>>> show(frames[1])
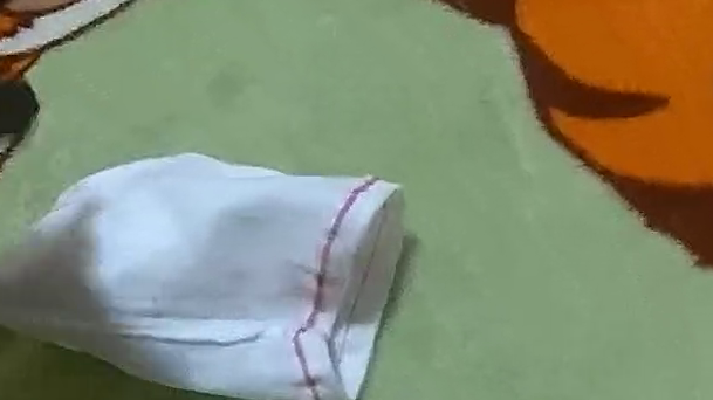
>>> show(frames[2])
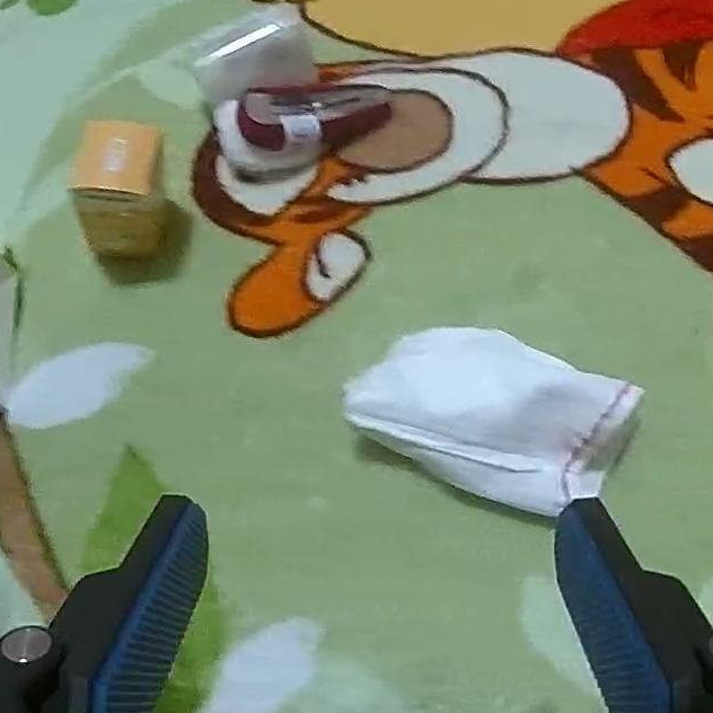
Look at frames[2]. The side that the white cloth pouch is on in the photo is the right.
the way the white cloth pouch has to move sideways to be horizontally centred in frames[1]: right.
